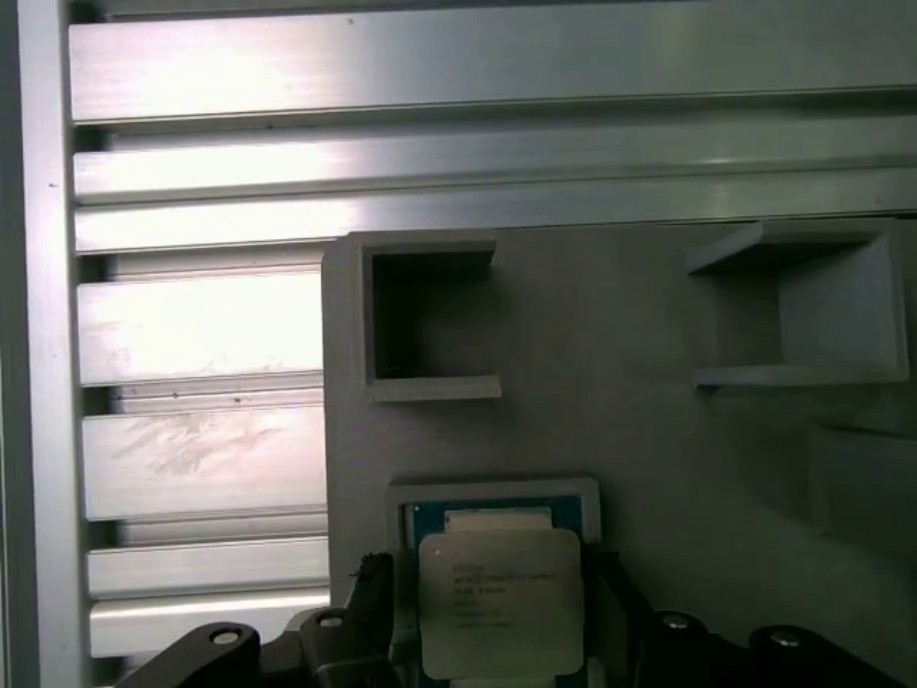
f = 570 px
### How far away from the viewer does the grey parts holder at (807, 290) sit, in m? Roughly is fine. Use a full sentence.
Looking through the camera, the grey parts holder at (807, 290) is about 0.15 metres away.

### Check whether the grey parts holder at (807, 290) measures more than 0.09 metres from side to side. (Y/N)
N

